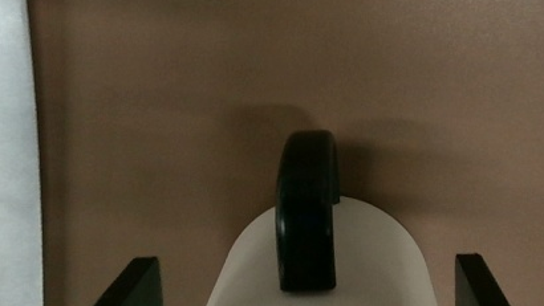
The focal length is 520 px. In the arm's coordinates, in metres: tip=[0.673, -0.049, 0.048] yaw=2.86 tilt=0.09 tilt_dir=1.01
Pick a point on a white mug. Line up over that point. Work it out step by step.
White mug: pixel (313, 301)
Where the gripper would land: (308, 264)
Error right in the picture ~ 0.003 m
Error up in the picture ~ 0.003 m
Picture right, in the arm's axes = (cos(yaw), sin(yaw)) = (cos(2.86), sin(2.86)) = (-0.961, 0.278)
Picture up, in the arm's axes = (-sin(yaw), cos(yaw)) = (-0.278, -0.961)
Move = error right * picture right + error up * picture up = 0.003 * (-0.961, 0.278) + 0.003 * (-0.278, -0.961) = (-0.004, -0.002) m
Target = tip + move = (0.673, -0.049) + (-0.004, -0.002) = (0.669, -0.051) m
Length of the move = sqrt((-0.004)**2 + (-0.002)**2) = 0.004 m
Lined up before moving (within 0.02 m)? 0.004 < 0.02, so yes
